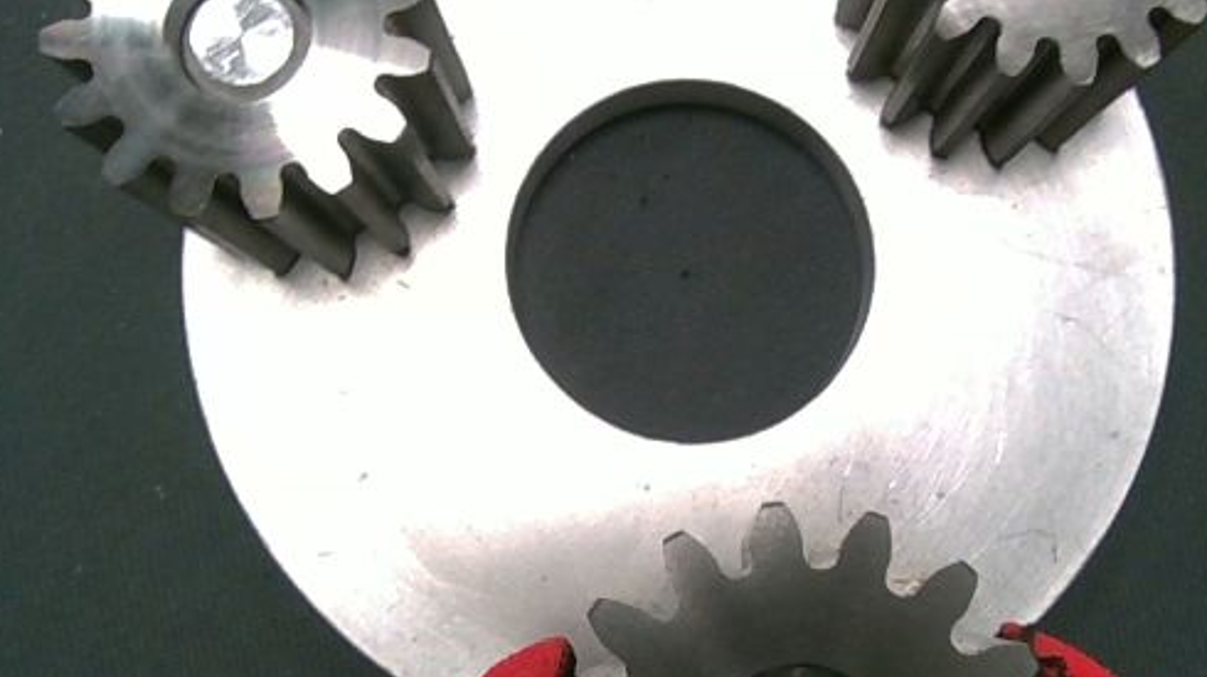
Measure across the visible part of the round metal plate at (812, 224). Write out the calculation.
Actual size ≈ 13.4 cm
Endpoints: (187, 308), (1158, 178)
Size in the image = √((1158 - 187)² + (308 - 178)²) = 980 px
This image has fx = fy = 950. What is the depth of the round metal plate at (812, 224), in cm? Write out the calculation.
Depth = focal length × actual size / size in the image = 950 × 13.4 / 980 = 13.0 cm
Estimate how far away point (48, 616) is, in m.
0.127
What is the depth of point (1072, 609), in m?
0.135
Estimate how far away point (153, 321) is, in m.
0.130
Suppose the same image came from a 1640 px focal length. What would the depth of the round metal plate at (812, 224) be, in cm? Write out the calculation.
Depth = focal length × actual size / size in the image = 1640 × 13.4 / 980 = 22.4 cm
